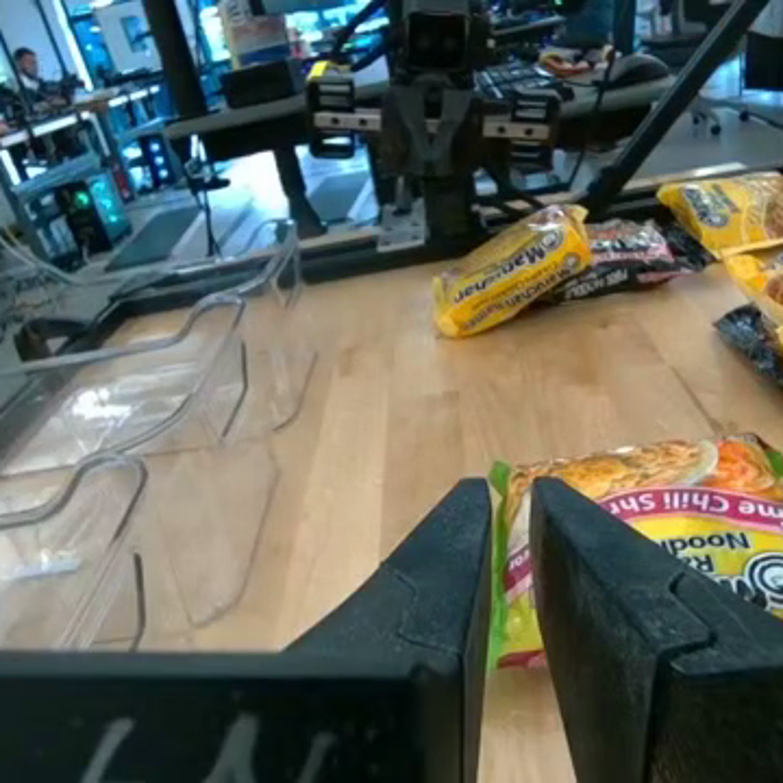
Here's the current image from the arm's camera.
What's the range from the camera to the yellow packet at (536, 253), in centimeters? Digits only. 53.1
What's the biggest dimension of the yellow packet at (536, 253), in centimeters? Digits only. 13.5
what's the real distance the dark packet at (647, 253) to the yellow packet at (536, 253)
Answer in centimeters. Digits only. 10.6
